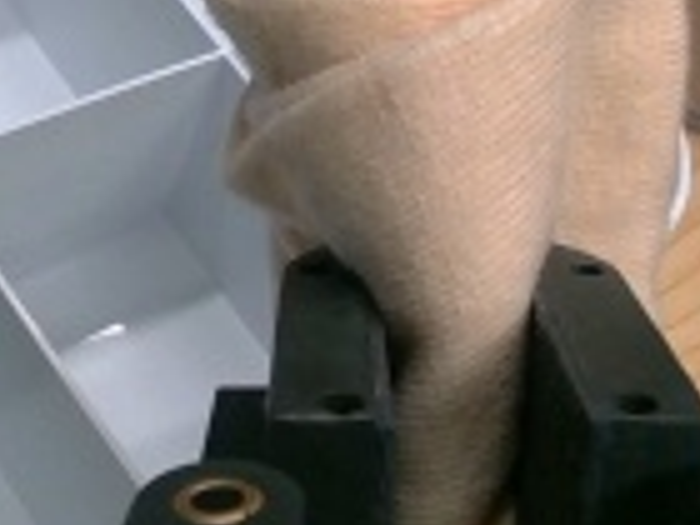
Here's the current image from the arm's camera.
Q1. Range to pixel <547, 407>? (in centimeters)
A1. 8.7 cm

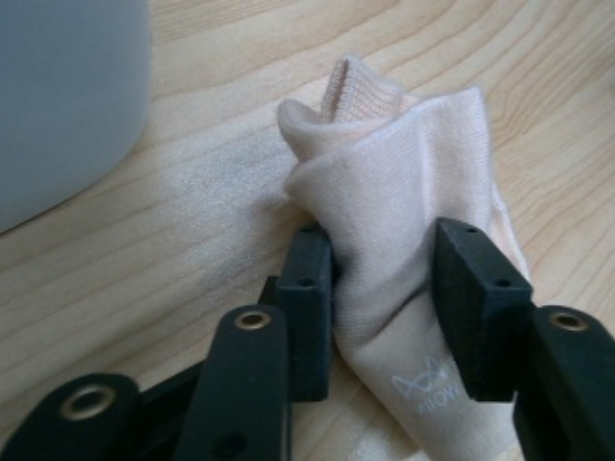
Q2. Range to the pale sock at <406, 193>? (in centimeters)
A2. 8.8 cm

